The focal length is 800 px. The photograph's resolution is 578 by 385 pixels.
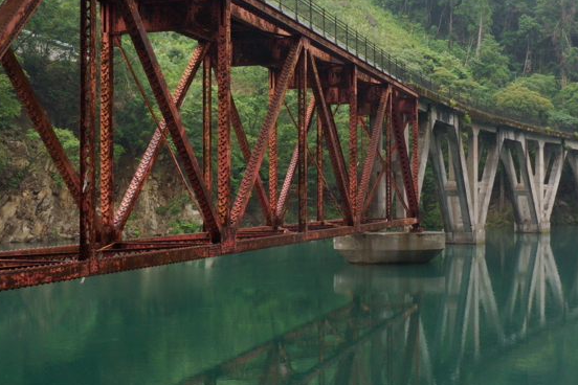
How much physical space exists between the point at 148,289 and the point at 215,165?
3282cm

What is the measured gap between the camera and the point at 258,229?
73.2 feet

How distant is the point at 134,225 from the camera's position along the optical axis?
4707 centimetres

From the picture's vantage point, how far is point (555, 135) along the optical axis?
60022 mm

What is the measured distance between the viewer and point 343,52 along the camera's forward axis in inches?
1010

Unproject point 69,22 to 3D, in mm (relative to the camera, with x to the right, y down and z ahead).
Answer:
(-13453, -10427, 48309)

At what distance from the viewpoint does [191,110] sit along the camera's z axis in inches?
2006

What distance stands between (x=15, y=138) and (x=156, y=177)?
9.08m

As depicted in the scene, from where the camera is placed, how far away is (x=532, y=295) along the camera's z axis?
29527 mm

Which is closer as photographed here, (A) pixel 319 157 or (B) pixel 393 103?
(A) pixel 319 157

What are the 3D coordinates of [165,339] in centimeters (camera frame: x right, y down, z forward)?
(-314, 374, 2060)

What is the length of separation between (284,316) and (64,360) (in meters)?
8.21

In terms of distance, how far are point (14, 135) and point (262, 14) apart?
29.1m

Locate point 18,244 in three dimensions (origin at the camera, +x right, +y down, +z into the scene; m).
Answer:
(-14.05, 2.68, 41.48)

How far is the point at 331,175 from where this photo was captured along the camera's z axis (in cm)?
5524

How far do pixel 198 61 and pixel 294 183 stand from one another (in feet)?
131

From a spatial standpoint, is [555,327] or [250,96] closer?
[555,327]

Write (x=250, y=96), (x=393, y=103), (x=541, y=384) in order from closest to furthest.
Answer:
1. (x=541, y=384)
2. (x=393, y=103)
3. (x=250, y=96)

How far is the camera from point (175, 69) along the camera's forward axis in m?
55.5

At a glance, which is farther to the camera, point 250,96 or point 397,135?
point 250,96

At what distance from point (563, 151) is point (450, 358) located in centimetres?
4580

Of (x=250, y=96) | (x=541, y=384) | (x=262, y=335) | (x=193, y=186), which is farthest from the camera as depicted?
(x=250, y=96)

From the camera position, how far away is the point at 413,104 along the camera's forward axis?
39.0 m
